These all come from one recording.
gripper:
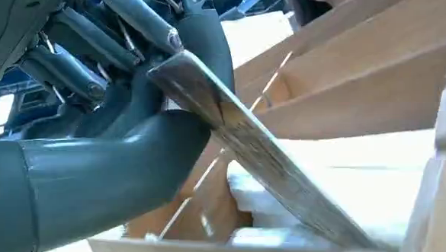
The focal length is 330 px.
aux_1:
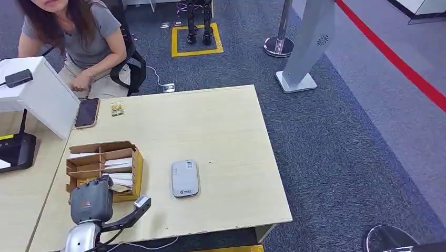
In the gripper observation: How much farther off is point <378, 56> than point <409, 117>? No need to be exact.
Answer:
0.05 meters.
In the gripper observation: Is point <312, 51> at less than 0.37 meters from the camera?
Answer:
Yes.
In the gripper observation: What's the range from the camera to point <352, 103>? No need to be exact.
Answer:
0.13 meters.
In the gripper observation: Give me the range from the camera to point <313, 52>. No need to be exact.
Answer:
0.19 meters.
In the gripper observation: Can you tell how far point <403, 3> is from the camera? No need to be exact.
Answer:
0.16 meters.
